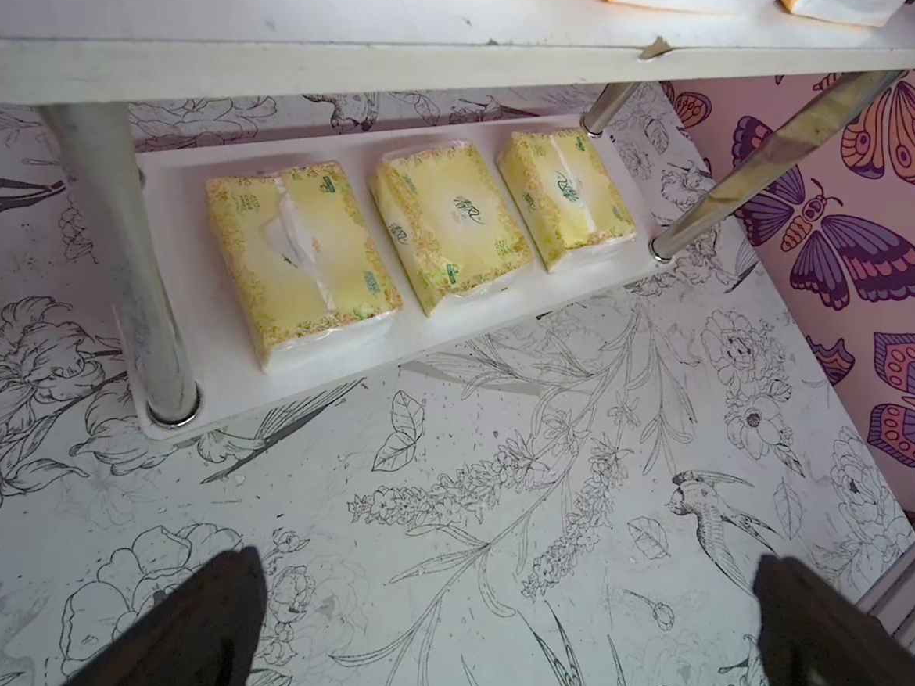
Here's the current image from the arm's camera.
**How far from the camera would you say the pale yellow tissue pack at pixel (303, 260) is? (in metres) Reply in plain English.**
The pale yellow tissue pack at pixel (303, 260) sits 0.344m from the camera.

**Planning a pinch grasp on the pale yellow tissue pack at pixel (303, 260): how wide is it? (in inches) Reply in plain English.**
Width-wise, the pale yellow tissue pack at pixel (303, 260) comes in at 3.5in.

